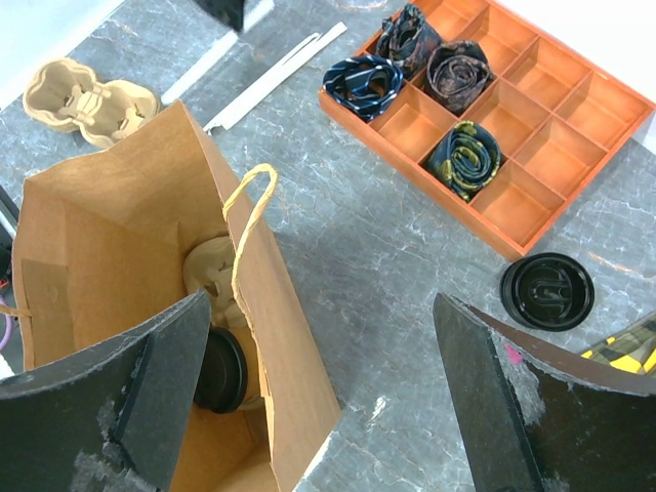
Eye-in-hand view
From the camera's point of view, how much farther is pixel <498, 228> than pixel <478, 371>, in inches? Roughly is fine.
Approximately 17 inches.
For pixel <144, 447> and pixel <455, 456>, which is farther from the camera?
Pixel <455, 456>.
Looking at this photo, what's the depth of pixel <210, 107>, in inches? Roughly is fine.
Approximately 24 inches.
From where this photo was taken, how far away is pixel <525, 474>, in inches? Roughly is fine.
Approximately 3 inches.
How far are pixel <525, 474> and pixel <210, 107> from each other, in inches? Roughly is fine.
Approximately 25 inches.
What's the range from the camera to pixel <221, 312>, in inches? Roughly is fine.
Approximately 20 inches.
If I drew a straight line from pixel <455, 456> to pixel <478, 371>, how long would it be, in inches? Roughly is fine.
Approximately 18 inches.
